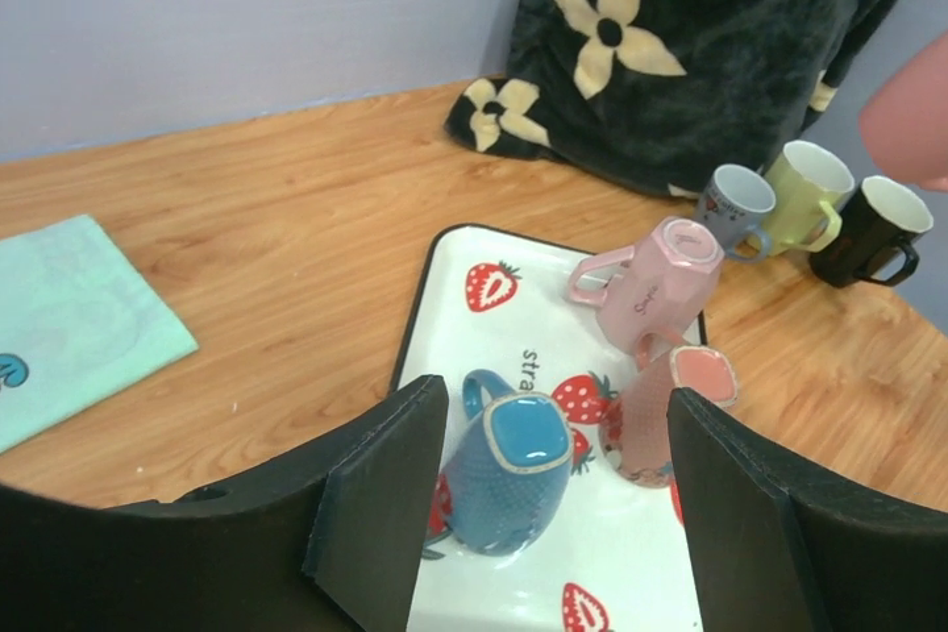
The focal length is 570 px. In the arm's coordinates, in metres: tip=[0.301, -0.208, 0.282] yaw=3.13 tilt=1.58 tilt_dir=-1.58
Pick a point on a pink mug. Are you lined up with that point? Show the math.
Pink mug: pixel (655, 296)
Going straight down, the gripper lands at: (448, 625)
Offset right in the picture ≈ 0.125 m
Offset up in the picture ≈ 0.232 m
Picture right, in the arm's axes = (cos(yaw), sin(yaw)) = (cos(3.13), sin(3.13)) = (-1.000, 0.012)
Picture up, in the arm's axes = (-sin(yaw), cos(yaw)) = (-0.012, -1.000)
Move = offset right × picture right + offset up × picture up = 0.125 × (-1.000, 0.012) + 0.232 × (-0.012, -1.000) = (-0.128, -0.231) m
Goal = tip + move = (0.301, -0.208) + (-0.128, -0.231) = (0.173, -0.439) m
Length of the move = √((-0.128)² + (-0.231)²) = 0.264 m
Lined up (within 0.02 m)? 0.264 ≥ 0.02, so no
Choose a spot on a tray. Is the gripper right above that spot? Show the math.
Tray: pixel (601, 576)
Going straight down, the gripper lands at: (448, 625)
Offset right in the picture ≈ 0.100 m
Offset up in the picture ≈ 0.038 m
Picture right, in the arm's axes = (cos(yaw), sin(yaw)) = (cos(3.13), sin(3.13)) = (-1.000, 0.012)
Picture up, in the arm's axes = (-sin(yaw), cos(yaw)) = (-0.012, -1.000)
Move = offset right × picture right + offset up × picture up = 0.100 × (-1.000, 0.012) + 0.038 × (-0.012, -1.000) = (-0.100, -0.037) m
Goal = tip + move = (0.301, -0.208) + (-0.100, -0.037) = (0.201, -0.245) m
Length of the move = √((-0.100)² + (-0.037)²) = 0.107 m
Lined up (within 0.02 m)? 0.107 ≥ 0.02, so no
